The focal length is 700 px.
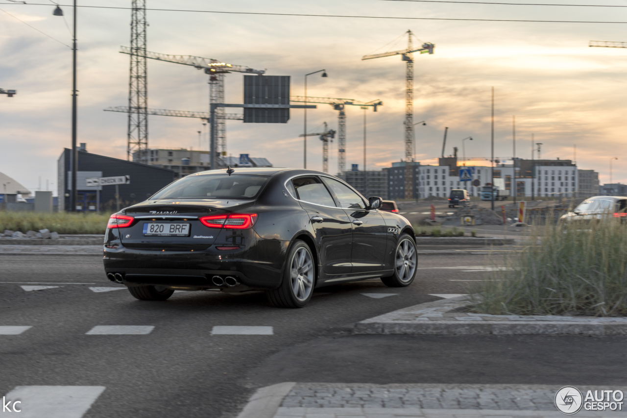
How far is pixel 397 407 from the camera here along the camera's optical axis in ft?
11.8

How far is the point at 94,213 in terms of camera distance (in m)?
28.9

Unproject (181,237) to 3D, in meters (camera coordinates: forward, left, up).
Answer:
(6.73, 1.26, -0.27)

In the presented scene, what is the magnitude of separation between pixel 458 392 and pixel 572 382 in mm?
820

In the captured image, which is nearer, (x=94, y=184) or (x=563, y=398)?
(x=563, y=398)

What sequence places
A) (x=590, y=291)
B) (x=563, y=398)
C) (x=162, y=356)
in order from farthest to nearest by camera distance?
1. (x=590, y=291)
2. (x=162, y=356)
3. (x=563, y=398)

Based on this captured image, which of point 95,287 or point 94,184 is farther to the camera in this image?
point 94,184

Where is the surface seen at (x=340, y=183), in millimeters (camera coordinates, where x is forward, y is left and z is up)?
(8797, -334, 318)

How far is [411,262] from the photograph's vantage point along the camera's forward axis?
32.1 ft

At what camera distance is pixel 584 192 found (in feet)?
36.1

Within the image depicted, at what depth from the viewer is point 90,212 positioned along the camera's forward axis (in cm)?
3080

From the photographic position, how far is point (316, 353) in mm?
5121

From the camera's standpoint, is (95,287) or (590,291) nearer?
(590,291)

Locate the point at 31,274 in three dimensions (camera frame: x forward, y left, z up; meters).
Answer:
(10.62, 4.26, -0.98)

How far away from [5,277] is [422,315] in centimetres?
670

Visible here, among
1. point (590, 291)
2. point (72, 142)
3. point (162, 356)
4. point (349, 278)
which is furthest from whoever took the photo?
point (72, 142)

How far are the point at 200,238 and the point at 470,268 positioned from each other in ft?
22.3

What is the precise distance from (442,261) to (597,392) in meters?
10.0

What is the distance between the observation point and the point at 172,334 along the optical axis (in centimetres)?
595

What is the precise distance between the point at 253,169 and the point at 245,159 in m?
53.0

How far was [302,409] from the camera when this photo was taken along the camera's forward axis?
354 cm

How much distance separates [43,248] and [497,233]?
51.8 feet

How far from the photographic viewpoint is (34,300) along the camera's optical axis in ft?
26.1
